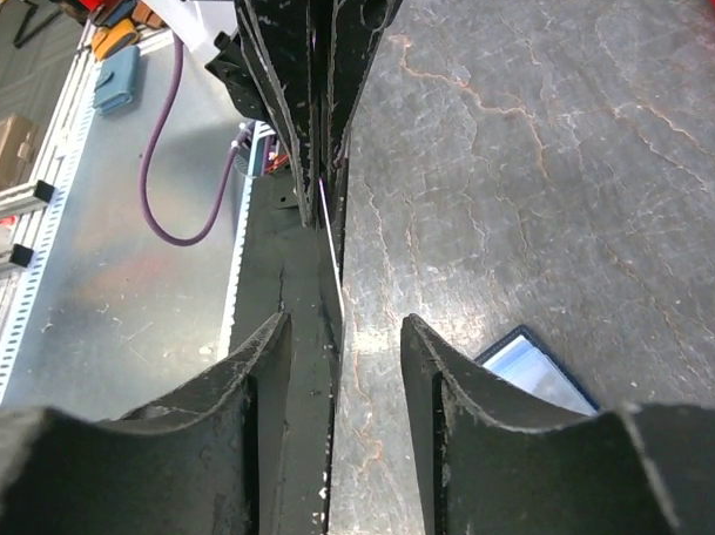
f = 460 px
[request] Is the spot at (229, 361) at a shallower depth than the spot at (63, 366)? Answer in JSON.
[reply] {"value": true}
[request] Could you tell me how far apart the spot at (624, 86) and the spot at (229, 361) really are in mm? Answer in JSON.
[reply] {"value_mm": 408}
[request] Is it the spot at (5, 73) or the spot at (528, 241) that's closer to the camera? Answer in JSON.
[reply] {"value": "spot at (528, 241)"}
